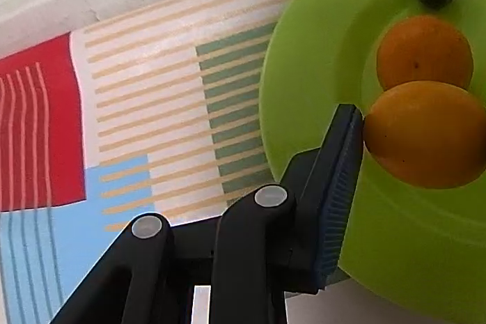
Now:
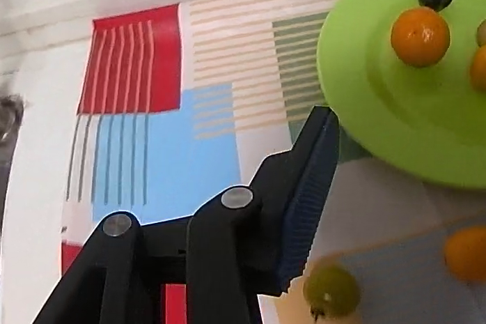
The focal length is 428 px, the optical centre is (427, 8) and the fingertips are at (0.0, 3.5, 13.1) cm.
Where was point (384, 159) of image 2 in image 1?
[367, 286]
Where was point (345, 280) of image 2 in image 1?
out of view
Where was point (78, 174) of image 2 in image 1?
out of view
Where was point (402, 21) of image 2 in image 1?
[393, 34]
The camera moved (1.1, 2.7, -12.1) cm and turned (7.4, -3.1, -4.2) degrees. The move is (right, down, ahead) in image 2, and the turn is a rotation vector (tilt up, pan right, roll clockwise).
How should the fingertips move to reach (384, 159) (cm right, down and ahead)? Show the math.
In image 1: (367, 286)
Lens distortion: too large to triangulate
Depth by eye ≈ 22.9 cm
Right of the camera ≈ -2.4 cm
Down from the camera ≈ 8.5 cm
From the fingertips = (right, down, depth) − fingertips = (-2.4, 8.5, 22.9) − (0.0, 3.5, 13.1) = (-2.4, 5.0, 9.8) cm
Between the fingers? no
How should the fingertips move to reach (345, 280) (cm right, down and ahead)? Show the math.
In image 1: out of view, so can't triangulate
Depth by eye ≈ 17.4 cm
Right of the camera ≈ -4.0 cm
Down from the camera ≈ 13.2 cm
From the fingertips = (right, down, depth) − fingertips = (-4.0, 13.2, 17.4) − (0.0, 3.5, 13.1) = (-4.0, 9.7, 4.3) cm
Between the fingers? no
